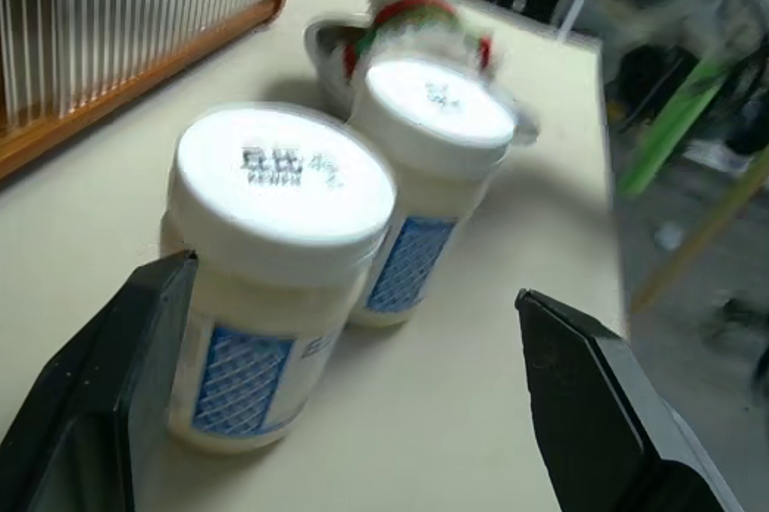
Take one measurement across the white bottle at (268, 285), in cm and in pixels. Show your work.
Actual span ≈ 10.6 cm
Edge pixels: (244, 450), (294, 108)
Apparent span = √((294 − 244)² + (450 − 108)²) = 346 px
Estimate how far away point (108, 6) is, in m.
0.26
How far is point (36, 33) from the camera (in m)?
0.23
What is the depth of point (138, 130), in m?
0.30
